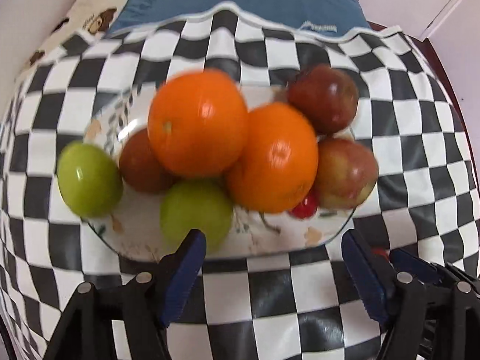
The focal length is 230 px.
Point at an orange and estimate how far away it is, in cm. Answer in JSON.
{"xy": [271, 177], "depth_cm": 14.6}
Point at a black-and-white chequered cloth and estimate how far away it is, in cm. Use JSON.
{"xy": [274, 327], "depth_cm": 16.0}
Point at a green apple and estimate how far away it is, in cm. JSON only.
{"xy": [88, 176], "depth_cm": 11.5}
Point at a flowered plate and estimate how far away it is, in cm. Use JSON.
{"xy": [131, 230], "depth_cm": 16.1}
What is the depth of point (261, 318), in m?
0.16
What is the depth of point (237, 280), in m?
0.17
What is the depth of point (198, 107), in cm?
10.9
